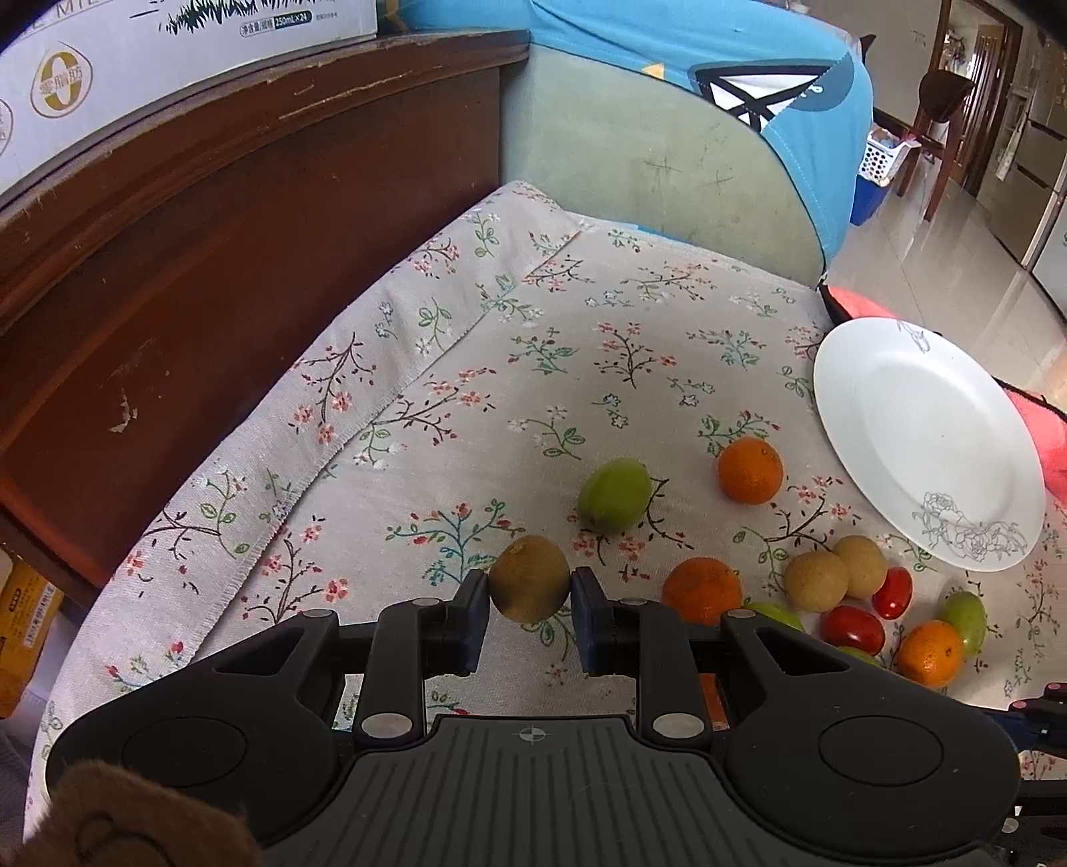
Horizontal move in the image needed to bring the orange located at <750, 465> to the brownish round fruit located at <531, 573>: left.
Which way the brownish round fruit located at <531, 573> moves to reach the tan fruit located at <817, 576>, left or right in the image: right.
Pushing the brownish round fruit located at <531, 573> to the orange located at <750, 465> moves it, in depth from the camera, farther
